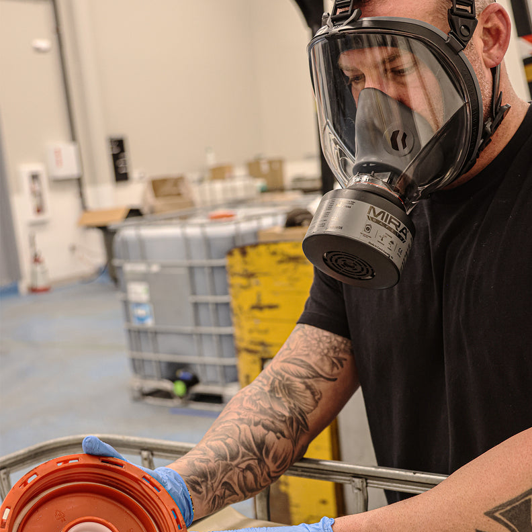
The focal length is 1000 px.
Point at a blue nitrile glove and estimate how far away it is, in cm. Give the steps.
Pixel: (157, 473)
Opposite edges: (86, 437), (192, 503)
Span in pixels = sqrt((192 - 86)**2 + (503 - 437)**2) = 125 px
True span ~ 13.2 cm
Depth = focal length * true span / span in pixels = 1000 * 13.2 / 125 = 105.6 cm
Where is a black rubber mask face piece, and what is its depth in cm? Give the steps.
Pixel: (385, 139)
Opposite edges: (357, 284), (409, 20)
Span in pixels = sqrt((409 - 357)**2 + (284 - 20)**2) = 269 px
True span ~ 28.0 cm
Depth = focal length * true span / span in pixels = 1000 * 28.0 / 269 = 104.1 cm
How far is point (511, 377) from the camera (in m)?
1.054
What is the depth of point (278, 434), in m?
1.168
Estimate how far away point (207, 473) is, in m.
1.114
